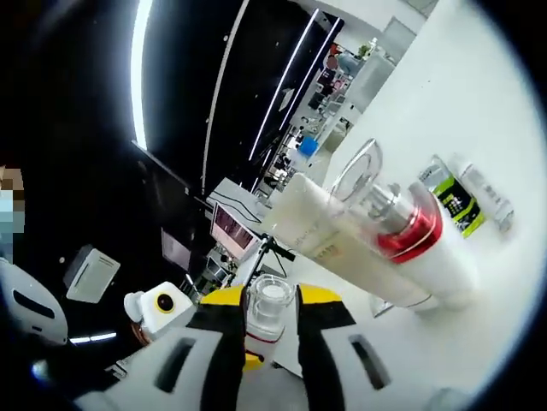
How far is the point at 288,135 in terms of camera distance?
5.63 m

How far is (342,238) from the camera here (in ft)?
0.31

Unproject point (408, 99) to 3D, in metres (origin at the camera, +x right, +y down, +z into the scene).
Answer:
(0.407, -0.316, 0.351)

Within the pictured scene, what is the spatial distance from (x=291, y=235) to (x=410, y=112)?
48.4cm

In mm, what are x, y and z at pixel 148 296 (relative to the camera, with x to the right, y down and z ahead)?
(-147, 108, 156)

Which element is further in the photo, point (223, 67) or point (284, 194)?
point (223, 67)

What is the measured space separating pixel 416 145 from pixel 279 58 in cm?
451.2

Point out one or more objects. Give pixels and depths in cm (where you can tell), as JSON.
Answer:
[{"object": "cap", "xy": [267, 304], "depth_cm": 10.2}, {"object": "tall white tube", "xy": [338, 240], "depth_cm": 9.8}, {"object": "pump bottle", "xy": [402, 231], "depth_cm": 6.5}, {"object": "small tube", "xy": [487, 195]}]

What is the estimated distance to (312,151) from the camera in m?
2.83

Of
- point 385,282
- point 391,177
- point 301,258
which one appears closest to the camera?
point 385,282

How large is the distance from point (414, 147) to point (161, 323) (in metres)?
0.50

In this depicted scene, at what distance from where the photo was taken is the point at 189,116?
2.52 m

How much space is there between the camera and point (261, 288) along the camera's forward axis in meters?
0.11

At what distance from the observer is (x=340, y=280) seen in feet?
0.99

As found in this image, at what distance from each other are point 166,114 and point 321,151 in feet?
8.16

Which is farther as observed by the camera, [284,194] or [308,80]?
[308,80]

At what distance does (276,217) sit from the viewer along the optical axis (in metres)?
0.11

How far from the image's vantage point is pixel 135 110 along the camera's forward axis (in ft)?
4.06
